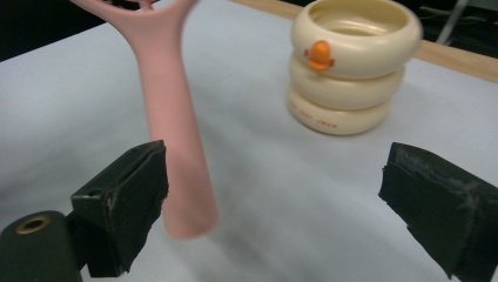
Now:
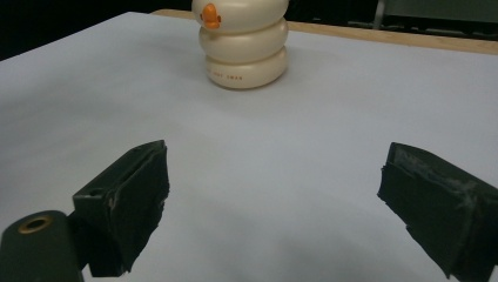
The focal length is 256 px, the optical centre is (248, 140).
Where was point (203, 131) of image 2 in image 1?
[285, 188]
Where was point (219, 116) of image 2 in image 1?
[302, 170]
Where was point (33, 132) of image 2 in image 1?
[97, 148]
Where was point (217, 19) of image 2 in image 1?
[329, 62]
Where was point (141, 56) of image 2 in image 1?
[207, 60]
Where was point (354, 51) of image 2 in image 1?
[466, 95]
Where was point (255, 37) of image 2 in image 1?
[366, 85]
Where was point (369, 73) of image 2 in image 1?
[491, 136]
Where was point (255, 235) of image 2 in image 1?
out of view
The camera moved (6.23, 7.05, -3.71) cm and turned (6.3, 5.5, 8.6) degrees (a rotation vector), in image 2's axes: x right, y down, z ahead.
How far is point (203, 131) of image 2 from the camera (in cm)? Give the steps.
Same point in image 1: (285, 188)
Lens distortion: small
Corrected for the turn = (285, 188) rotated by (-6.3, -5.5, -8.6) degrees = (270, 213)
Shift in y = 213 − 131 = 82 px
Pixels from centre = 213 − 140 = 73 px
Depth = (focal length × move down − pixels from centre × move ahead) ÷ shift = (256 × 7.05 − 73 × (-3.71)) ÷ 82 = (1804.8 − (-270.83)) ÷ 82 = 2075.63 ÷ 82 = 25.3 cm
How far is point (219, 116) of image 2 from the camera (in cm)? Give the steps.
Same point in image 1: (302, 170)
Lens distortion: small
Corrected for the turn = (302, 170) rotated by (-6.3, -5.5, -8.6) degrees = (284, 192)
Shift in y = 192 − 116 = 76 px
Pixels from centre = 192 − 140 = 52 px
Depth = (focal length × move down − pixels from centre × move ahead) ÷ shift = (256 × 7.05 − 52 × (-3.71)) ÷ 76 = (1804.8 − (-192.92)) ÷ 76 = 1997.72 ÷ 76 = 26.3 cm
